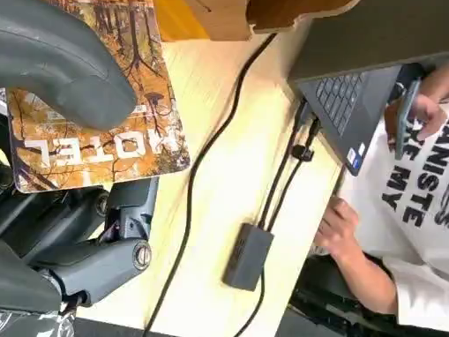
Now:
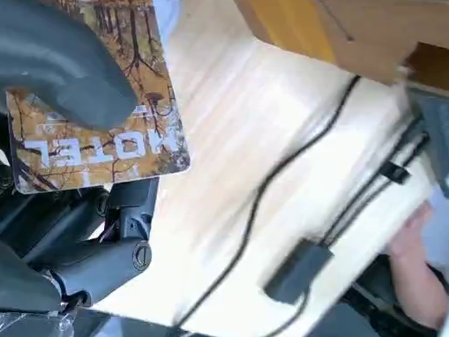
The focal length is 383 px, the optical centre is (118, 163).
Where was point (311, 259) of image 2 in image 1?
[256, 242]
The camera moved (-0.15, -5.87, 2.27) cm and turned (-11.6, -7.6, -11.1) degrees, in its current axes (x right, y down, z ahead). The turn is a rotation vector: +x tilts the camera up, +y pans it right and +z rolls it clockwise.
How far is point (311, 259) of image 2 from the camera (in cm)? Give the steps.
Same point in image 1: (256, 242)
Lens distortion: small
Corrected for the turn = (256, 242) rotated by (11.6, 7.6, 11.1) degrees = (300, 196)
Parallax in y = 196 - 259 = -63 px
Pixels from centre = 196 - 163 = 33 px
Depth = (focal length * move down - pixels from centre * move ahead) / parallax = (383 * (-5.87) - 33 * 2.27) / (-63) = (-2248.21 - 74.91) / (-63) = -2323.12 / (-63) = 36.9 cm
